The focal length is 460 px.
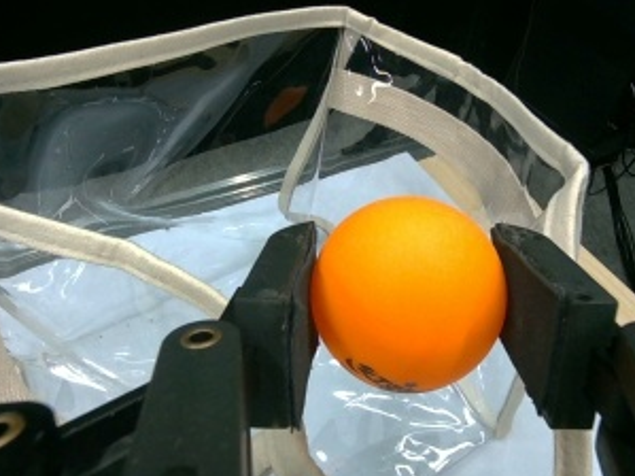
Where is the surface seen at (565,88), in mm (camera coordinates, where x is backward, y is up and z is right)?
(-1344, 464, 768)

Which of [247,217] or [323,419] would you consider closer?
[323,419]

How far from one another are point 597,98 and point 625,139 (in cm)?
22.0

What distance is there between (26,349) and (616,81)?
59.60 inches

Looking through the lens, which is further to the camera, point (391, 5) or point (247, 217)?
point (391, 5)

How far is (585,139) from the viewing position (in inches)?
55.65

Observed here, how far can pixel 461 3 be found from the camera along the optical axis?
1.181m

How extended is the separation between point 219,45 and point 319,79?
2.90 inches

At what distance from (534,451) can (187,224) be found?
30.7 centimetres

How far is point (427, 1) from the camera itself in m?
1.161

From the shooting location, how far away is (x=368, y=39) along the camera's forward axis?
26.7 cm

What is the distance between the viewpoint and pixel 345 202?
1.388ft

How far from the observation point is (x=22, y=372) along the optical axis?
1.026ft

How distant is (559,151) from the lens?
0.531 feet

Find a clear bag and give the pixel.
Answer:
(236, 139)

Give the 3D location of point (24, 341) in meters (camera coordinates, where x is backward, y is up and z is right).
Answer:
(-0.327, -0.068, -0.192)

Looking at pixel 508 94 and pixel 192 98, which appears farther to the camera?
pixel 192 98

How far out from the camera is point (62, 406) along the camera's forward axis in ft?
0.984

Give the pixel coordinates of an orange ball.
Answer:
[408,292]
